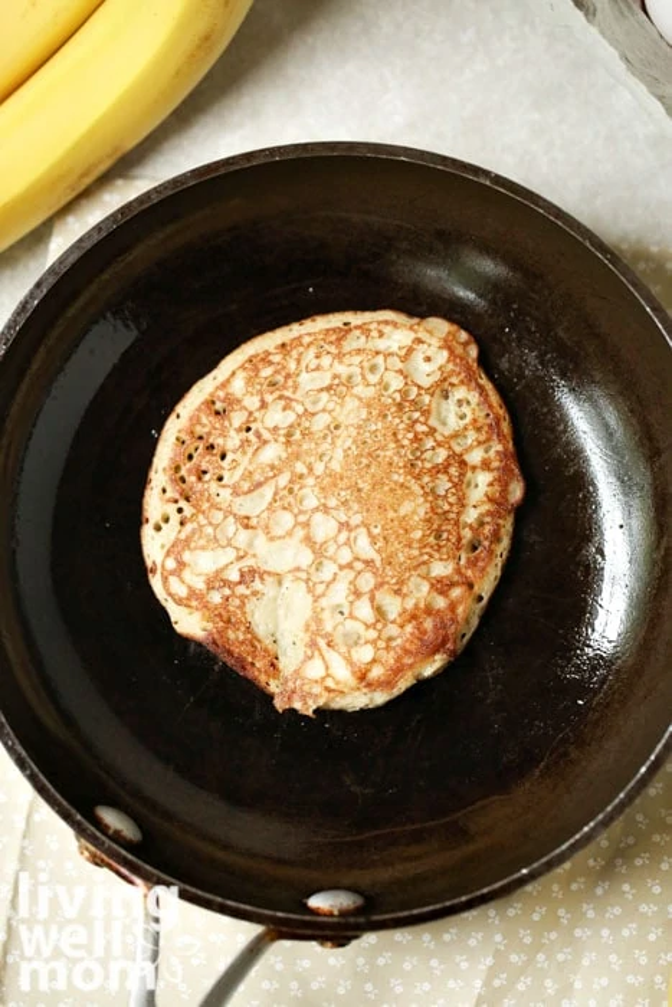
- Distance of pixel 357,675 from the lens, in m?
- 0.491 m or so.
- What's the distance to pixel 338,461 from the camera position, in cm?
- Roughly 49.8 cm.
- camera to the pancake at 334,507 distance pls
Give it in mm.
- That's 496 mm.
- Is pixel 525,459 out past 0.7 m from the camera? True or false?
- False
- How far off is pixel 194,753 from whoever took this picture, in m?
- 0.501 m or so.
